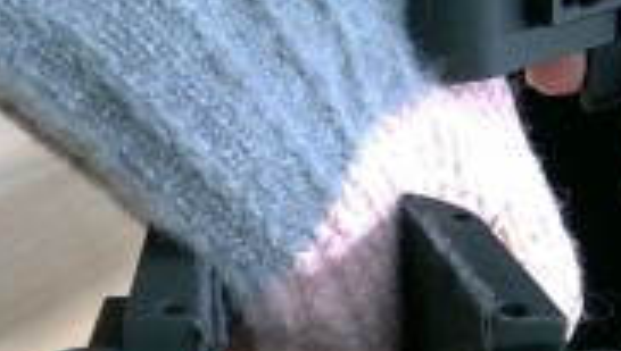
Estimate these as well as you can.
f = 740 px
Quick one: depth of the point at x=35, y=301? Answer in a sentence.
From the lens, the point at x=35, y=301 is about 0.215 m away.
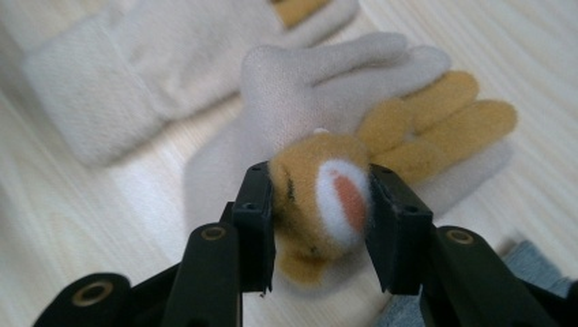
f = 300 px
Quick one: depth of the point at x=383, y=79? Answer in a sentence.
From the lens, the point at x=383, y=79 is about 0.139 m away.
